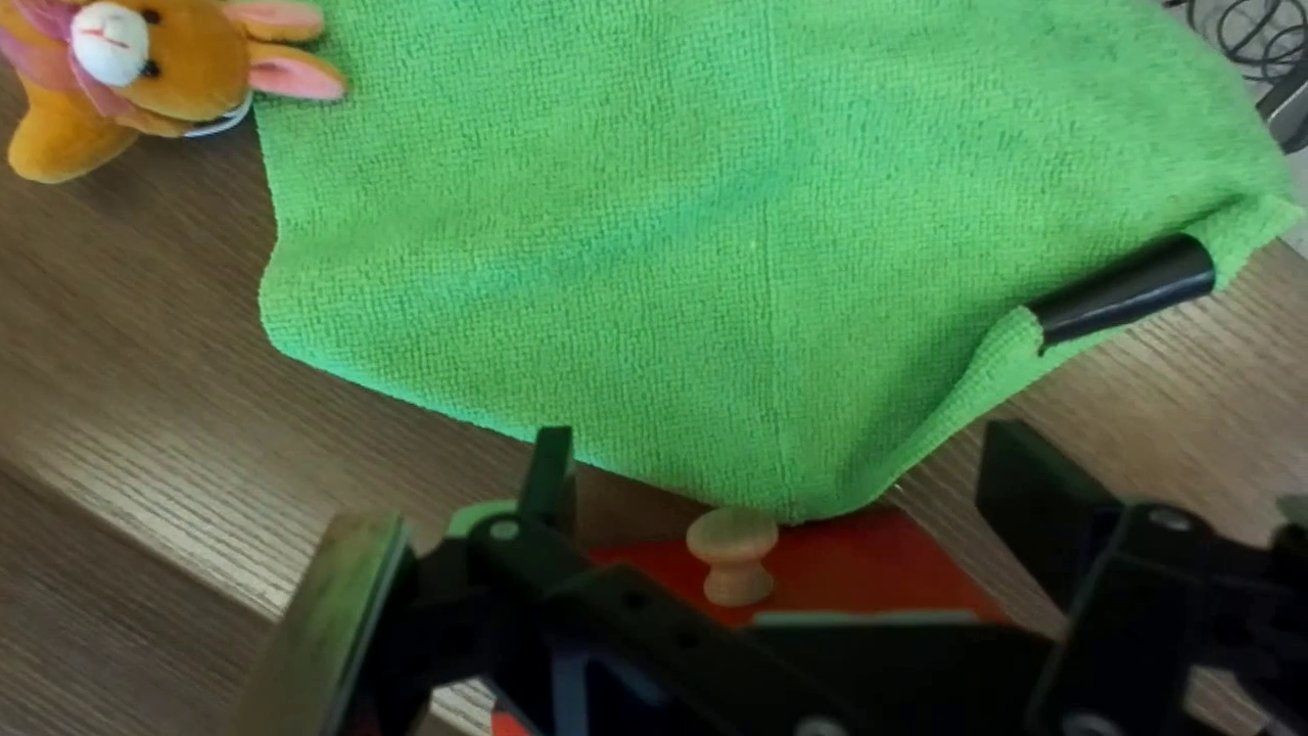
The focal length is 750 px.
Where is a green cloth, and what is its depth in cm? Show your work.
Pixel: (654, 266)
Opposite edges: (271, 260), (1244, 260)
Size in pixels = 1244 - 271 = 973 px
Physical size ~ 26.9 cm
Depth = focal length * physical size / size in pixels = 750 * 26.9 / 973 = 20.7 cm
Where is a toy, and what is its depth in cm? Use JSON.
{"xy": [174, 67], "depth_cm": 19.1}
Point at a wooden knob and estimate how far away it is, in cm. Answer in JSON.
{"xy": [733, 557], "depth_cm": 19.0}
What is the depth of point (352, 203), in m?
0.219
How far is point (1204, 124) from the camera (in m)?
0.209
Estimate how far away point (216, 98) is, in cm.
19.9
